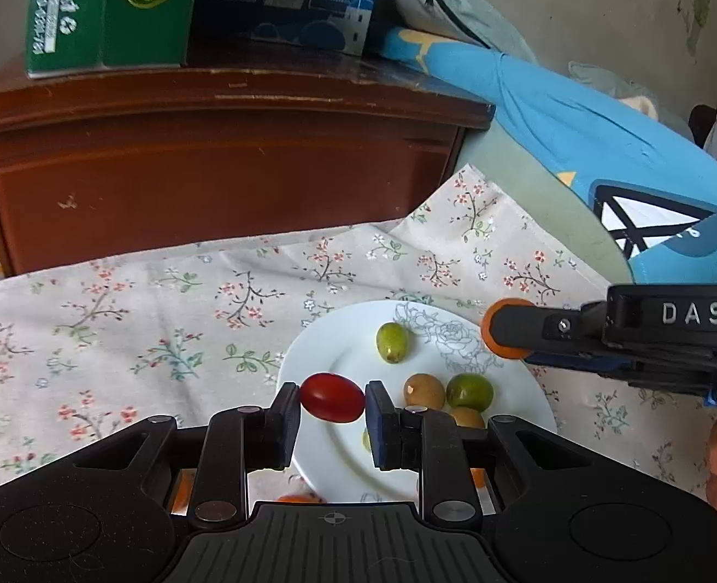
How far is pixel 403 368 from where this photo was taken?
0.295 m

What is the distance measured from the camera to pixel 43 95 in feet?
0.583

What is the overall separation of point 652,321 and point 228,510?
12.1cm

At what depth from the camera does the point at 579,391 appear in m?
0.320

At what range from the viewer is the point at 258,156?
1.018 ft

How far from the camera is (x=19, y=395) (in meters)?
0.192

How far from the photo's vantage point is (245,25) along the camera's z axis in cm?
43.3

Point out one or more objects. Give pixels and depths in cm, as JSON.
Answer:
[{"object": "floral tablecloth", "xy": [117, 343], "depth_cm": 24.8}, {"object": "white plate", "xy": [335, 343], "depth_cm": 29.2}, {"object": "cherry tomato", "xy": [333, 397], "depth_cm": 14.2}, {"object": "wooden cabinet", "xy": [226, 162], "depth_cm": 29.9}]

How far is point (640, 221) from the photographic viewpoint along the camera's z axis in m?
0.277

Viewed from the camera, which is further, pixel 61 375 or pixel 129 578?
pixel 61 375

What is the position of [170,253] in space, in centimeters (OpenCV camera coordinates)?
(-15.7, -3.2, 31.7)

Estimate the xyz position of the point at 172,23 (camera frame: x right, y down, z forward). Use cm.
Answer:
(-11.5, -17.2, 19.9)

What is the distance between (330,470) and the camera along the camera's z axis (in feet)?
0.694

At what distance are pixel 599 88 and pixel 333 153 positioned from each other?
2.942ft

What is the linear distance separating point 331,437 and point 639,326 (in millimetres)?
182

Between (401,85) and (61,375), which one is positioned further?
(401,85)

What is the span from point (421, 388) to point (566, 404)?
0.503 ft
